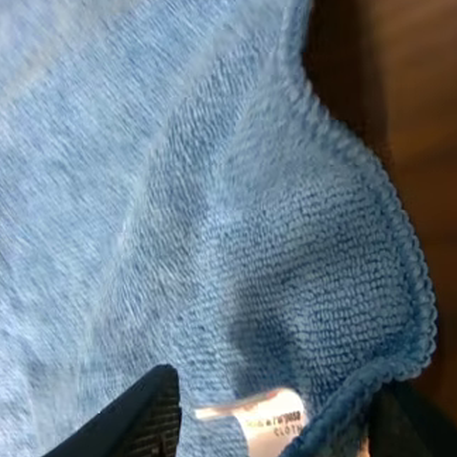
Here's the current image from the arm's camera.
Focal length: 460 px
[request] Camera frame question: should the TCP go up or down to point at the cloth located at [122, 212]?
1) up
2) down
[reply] 1
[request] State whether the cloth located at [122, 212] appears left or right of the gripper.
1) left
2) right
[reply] 1
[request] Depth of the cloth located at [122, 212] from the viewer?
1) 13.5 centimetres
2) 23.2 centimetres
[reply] 1
